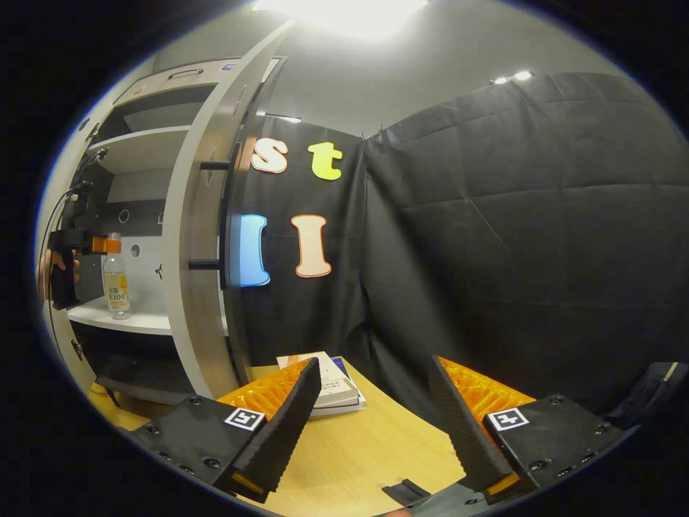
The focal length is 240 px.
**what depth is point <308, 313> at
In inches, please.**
I'd estimate 38.3 in.

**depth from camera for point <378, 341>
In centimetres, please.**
It's about 105.7 cm away.

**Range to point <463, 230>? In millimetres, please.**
The camera is 716 mm from point <463, 230>.

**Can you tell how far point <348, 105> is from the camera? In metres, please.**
Roughly 1.145 m from the viewpoint.

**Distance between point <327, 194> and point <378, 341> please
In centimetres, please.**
It comes to 87.6 cm.

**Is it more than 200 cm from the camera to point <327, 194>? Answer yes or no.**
No

